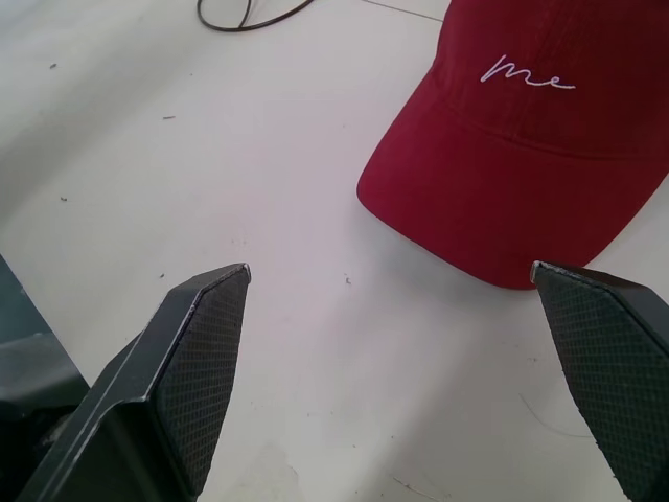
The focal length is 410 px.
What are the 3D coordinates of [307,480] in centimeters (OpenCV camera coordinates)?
(-1.0, 10.4, 18.6)

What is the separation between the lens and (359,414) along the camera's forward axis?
19.5cm

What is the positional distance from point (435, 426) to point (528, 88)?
0.158 meters

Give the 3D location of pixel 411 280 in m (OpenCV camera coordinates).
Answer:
(0.045, 0.016, 0.225)

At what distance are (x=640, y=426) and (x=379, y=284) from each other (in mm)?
164

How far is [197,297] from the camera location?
0.247 ft

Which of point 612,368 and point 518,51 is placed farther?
point 518,51

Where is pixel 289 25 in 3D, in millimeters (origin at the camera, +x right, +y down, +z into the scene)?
(-40, -222, 404)

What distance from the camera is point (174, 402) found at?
0.062 metres

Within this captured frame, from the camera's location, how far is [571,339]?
0.087 metres

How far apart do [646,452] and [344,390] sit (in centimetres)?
14.8

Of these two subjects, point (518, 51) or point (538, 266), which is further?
point (518, 51)

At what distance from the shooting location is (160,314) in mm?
72

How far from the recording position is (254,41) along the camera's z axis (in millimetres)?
403

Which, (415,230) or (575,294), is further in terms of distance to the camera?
(415,230)

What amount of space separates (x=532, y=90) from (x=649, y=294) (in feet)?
0.470

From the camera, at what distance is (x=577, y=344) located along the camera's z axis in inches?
3.34

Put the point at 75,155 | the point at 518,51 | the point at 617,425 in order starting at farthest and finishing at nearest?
the point at 75,155, the point at 518,51, the point at 617,425

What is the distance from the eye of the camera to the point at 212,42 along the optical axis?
0.419 metres

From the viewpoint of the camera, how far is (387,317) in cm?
21.7

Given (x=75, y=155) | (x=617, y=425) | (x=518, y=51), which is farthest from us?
(x=75, y=155)

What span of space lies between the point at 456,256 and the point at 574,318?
131 mm

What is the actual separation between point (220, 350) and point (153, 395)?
22 millimetres
